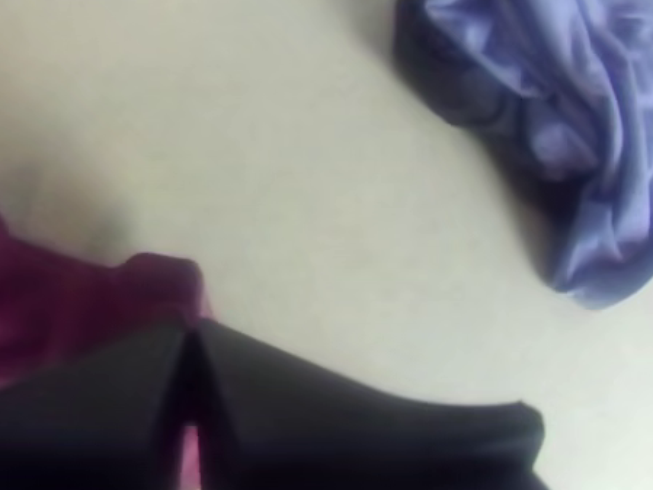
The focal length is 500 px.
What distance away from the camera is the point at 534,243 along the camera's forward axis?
0.841 ft

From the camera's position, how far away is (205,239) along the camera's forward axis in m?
0.184

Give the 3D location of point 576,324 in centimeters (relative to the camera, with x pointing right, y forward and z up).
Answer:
(14.0, 24.9, -4.5)

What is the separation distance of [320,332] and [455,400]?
0.069m

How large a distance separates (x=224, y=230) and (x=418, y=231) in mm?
89

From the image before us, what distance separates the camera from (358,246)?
21.0 cm

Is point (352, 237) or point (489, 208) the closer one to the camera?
point (352, 237)

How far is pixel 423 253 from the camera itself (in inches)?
8.77

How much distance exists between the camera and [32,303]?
12.6 cm

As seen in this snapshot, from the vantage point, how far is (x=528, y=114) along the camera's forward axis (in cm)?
24.4

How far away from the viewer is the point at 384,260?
8.38 inches

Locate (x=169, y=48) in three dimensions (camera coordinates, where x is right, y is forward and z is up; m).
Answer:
(-0.070, 0.212, 0.092)

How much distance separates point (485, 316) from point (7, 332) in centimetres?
19.4

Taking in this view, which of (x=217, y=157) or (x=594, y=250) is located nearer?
(x=217, y=157)

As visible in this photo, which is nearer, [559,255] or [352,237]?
[352,237]

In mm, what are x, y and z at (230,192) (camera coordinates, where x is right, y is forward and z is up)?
(-38, 195, 21)

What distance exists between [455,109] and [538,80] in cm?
4.9

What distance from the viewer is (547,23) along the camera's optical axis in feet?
0.684

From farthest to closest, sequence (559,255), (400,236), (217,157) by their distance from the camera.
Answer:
(559,255)
(400,236)
(217,157)

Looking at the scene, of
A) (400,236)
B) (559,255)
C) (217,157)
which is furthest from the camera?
(559,255)

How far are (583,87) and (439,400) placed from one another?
15.8 cm

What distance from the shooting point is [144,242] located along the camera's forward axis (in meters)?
0.174

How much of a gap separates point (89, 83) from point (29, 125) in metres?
0.034
